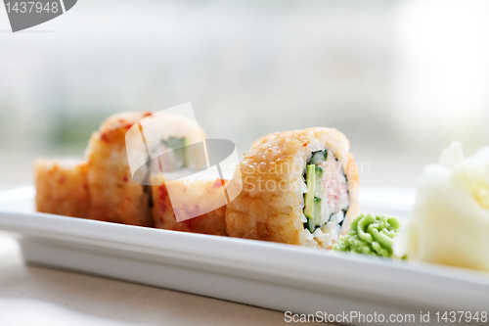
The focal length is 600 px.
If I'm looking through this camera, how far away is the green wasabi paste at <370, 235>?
The green wasabi paste at <370, 235> sits about 189mm away.
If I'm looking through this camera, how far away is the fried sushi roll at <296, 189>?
The fried sushi roll at <296, 189> sits about 207mm away.
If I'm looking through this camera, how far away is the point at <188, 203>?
The point at <188, 203> sits about 228mm away.
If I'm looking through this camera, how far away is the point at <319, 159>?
The point at <319, 159> sits about 225mm away.
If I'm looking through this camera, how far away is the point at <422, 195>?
The point at <422, 195> sits about 168mm away.
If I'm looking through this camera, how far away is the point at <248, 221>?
The point at <248, 221> sits about 209mm away.
